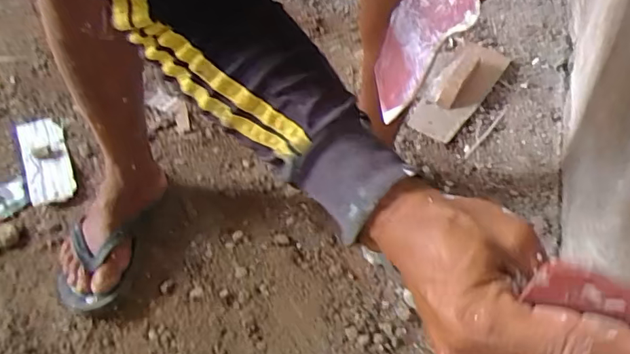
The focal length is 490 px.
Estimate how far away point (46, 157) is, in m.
0.914
